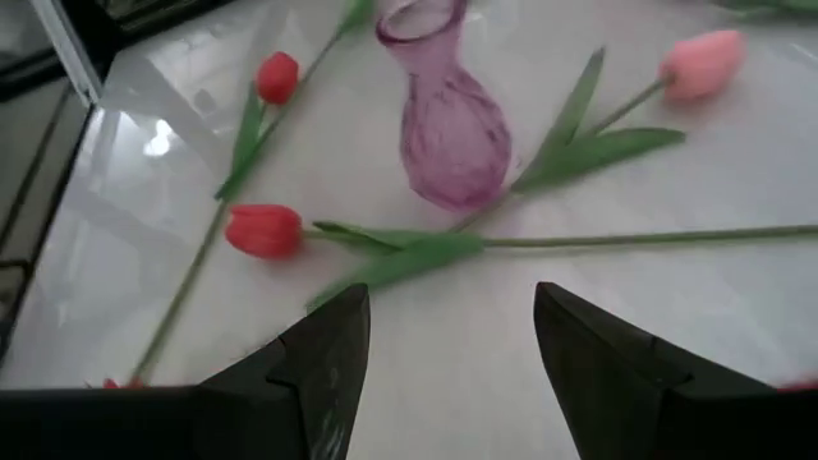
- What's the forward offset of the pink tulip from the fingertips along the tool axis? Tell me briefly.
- About 0.148 m.
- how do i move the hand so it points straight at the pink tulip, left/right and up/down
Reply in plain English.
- 0.148 m to the right and 0.064 m up to line up with the pink tulip.
